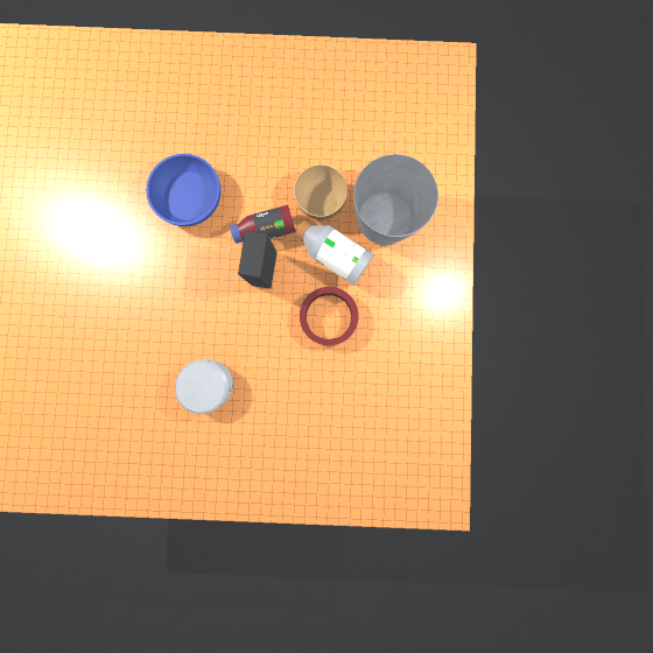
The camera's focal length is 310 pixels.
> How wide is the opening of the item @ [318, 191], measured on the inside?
0.084 m.
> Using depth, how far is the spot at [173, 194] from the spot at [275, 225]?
0.200 m.
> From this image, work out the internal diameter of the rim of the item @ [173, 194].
0.114 m.
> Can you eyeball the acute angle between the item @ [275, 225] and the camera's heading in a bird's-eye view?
72°.
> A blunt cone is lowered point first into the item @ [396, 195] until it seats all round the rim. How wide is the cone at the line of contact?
0.122 m.
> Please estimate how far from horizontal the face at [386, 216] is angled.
0°.
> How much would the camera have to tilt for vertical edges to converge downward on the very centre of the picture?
3°.
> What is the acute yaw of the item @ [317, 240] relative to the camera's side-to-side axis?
34°.
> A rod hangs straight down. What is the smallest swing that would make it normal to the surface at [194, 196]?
0°.
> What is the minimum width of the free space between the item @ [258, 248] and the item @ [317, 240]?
0.039 m.
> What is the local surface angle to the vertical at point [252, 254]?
90°.
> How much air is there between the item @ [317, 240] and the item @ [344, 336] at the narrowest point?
0.016 m.
